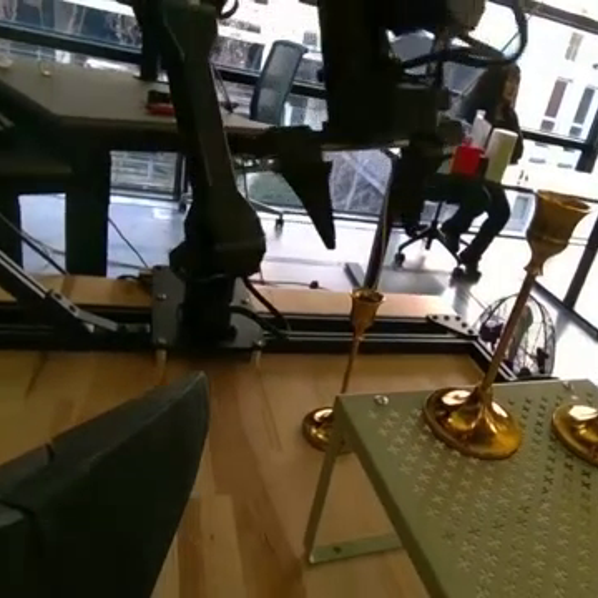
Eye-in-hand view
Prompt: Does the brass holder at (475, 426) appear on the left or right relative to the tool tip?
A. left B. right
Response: B.

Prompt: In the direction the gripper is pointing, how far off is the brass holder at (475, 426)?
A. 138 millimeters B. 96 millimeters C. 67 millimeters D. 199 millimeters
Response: D.

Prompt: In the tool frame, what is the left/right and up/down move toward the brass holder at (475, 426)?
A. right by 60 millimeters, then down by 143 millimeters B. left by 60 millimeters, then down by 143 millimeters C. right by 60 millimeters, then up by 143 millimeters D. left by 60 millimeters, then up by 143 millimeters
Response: A.

